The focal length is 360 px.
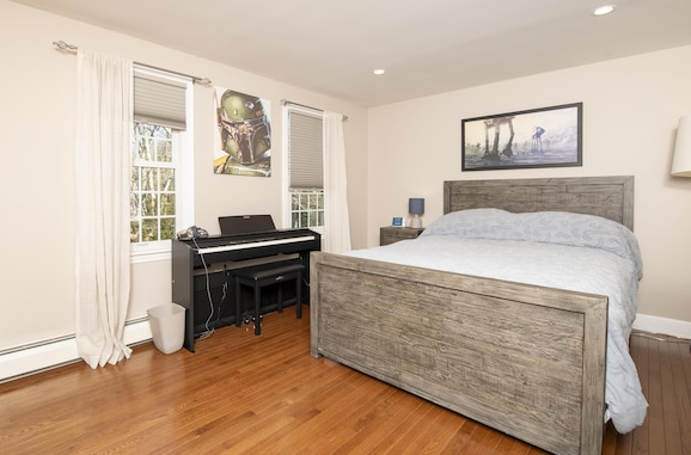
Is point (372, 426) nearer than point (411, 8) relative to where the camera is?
Yes

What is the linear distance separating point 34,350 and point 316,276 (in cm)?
197

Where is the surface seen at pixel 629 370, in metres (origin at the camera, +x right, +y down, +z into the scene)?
(1.19, 0.60, 1.54)

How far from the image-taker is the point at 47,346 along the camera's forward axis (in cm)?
243

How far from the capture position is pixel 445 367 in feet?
6.49

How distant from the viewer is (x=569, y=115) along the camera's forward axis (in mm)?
3578

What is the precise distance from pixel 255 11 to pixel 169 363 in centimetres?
256

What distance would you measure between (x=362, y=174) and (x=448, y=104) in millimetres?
1453

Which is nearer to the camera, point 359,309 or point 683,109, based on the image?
point 359,309

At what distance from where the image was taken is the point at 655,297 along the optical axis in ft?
10.8

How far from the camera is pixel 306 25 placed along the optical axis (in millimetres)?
2620

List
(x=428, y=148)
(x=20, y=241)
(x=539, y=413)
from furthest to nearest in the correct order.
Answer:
(x=428, y=148) > (x=20, y=241) > (x=539, y=413)

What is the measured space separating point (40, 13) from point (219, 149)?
4.95ft

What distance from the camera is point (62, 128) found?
8.17ft

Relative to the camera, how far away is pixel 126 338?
2.80 metres

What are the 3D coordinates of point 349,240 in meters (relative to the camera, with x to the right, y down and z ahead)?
(0.05, 0.17, 4.63)

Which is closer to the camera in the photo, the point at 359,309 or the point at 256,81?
the point at 359,309

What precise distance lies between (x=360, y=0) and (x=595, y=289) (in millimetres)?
2131

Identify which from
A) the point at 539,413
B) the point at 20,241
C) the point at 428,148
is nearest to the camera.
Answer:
the point at 539,413

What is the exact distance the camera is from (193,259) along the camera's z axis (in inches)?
109

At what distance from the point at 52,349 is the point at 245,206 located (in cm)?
190

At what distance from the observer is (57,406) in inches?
79.4

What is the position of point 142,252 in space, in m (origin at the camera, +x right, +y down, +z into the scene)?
(-1.69, 0.21, 2.94)
